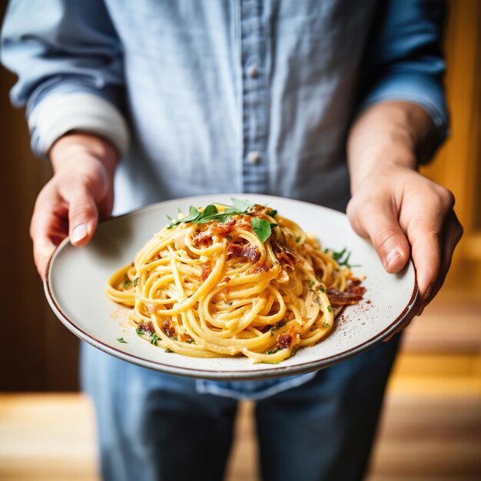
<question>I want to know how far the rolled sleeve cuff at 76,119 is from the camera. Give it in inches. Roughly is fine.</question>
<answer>About 31 inches.</answer>
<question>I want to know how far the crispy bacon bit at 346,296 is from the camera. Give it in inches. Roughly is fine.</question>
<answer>About 27 inches.</answer>
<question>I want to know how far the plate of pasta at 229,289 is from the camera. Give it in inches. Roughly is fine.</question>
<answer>About 27 inches.</answer>
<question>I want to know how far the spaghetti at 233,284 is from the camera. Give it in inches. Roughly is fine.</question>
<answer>About 26 inches.</answer>
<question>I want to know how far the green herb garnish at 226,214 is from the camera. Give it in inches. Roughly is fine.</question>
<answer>About 27 inches.</answer>
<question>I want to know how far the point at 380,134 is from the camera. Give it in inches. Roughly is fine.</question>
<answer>About 31 inches.</answer>
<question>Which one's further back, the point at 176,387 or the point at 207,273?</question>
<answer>The point at 176,387.</answer>
